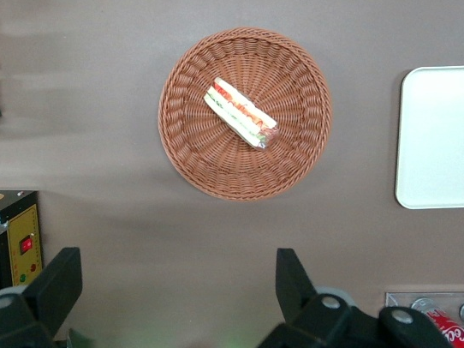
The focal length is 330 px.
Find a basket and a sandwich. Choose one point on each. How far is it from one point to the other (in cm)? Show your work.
Basket: at (187, 152), depth ≈ 60.6 cm
Sandwich: at (240, 114), depth ≈ 53.3 cm
Gap in the image plane ≈ 10.9 cm
Depth gap = 60.6 - 53.3 = 7.3 cm
Total distance = sqrt(gap in the image plane^2 + depth gap^2) = sqrt(10.9^2 + 7.3^2) = 13.1 cm
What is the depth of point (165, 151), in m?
0.580
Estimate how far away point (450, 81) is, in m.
0.601
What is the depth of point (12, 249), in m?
0.562
